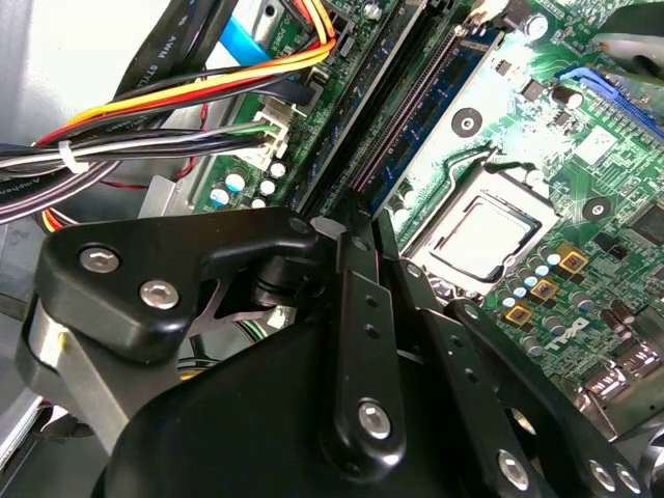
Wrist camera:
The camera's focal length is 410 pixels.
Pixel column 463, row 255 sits 7 inches from the camera.
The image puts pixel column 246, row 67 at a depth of 4 inches.
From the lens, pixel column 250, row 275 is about 4 inches away.
